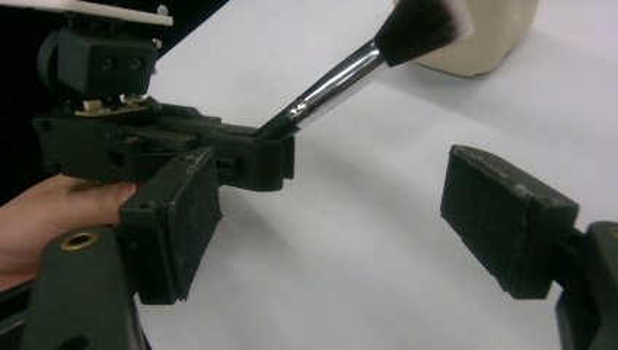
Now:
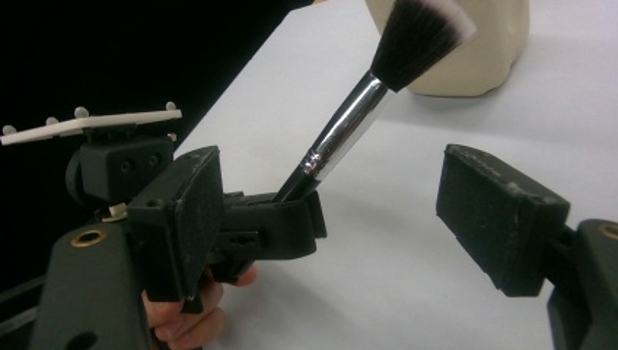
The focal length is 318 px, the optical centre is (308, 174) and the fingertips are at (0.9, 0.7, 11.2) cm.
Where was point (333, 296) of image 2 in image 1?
[287, 231]
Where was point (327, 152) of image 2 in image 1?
[314, 105]
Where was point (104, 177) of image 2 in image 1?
[83, 70]
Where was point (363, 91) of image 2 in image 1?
[362, 57]
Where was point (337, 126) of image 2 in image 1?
[329, 83]
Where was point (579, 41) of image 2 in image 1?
[571, 46]
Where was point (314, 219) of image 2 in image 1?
[287, 161]
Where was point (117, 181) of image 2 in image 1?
[96, 77]
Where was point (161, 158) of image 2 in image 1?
[144, 63]
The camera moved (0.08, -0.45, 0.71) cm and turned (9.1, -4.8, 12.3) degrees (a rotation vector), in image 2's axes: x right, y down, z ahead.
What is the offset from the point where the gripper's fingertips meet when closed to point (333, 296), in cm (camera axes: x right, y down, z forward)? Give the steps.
Match in image 1: (287, 231)
Lens distortion: small
Without the rotation = (287, 231) rotated by (-9.1, 4.8, -12.3) degrees = (332, 285)
Disparity in y = 285 - 296 = -11 px
Pixels from centre = 285 - 174 = 111 px
Depth = (focal length × move down - pixels from centre × move ahead) / disparity = (318 × (-0.45) - 111 × 0.71) / (-11) = (-143.1 - 78.81) / (-11) = -221.91 / (-11) = 20.2 cm
Right of the camera = (x - centre x) × depth / focal length = (333 - 308) × 20.2 / 318 = 1.6 cm
Down from the camera = (y - centre y) × depth / focal length = (296 - 174) × 20.2 / 318 = 7.7 cm
From the fingertips = (right, down, depth) - fingertips = (1.6, 7.7, 20.2) - (0.9, 0.7, 11.2) = (0.7, 7.0, 9.0) cm
If I closed now, would that point be between the fingertips? no
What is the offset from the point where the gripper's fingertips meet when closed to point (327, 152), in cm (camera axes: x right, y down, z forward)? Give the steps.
Match in image 1: (314, 105)
Lens distortion: small
Without the rotation = (314, 105) rotated by (-9.1, 4.8, -12.3) degrees = (331, 154)
Disparity in x = 331 - 327 = 4 px, too small to triangulate
Depth ≈ 12.4 cm
Right of the camera = (x - centre x) × depth / focal length = (327 - 308) × 12.4 / 318 = 0.7 cm
Down from the camera = (y - centre y) × depth / focal length = (152 - 174) × 12.4 / 318 = -0.9 cm
From the fingertips = (right, down, depth) - fingertips = (0.7, -0.9, 12.4) - (0.9, 0.7, 11.2) = (-0.2, -1.6, 1.2) cm
If I closed now, would that point be between the fingertips? no
